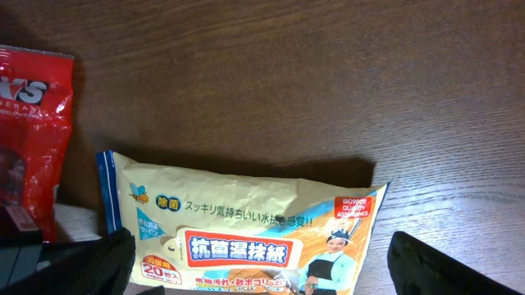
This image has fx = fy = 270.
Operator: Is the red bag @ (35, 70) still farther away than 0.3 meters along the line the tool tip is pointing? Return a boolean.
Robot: false
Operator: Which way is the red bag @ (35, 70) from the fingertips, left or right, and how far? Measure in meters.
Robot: left 0.17
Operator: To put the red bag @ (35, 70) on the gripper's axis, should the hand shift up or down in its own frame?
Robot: up
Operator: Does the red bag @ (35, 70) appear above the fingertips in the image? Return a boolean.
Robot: true
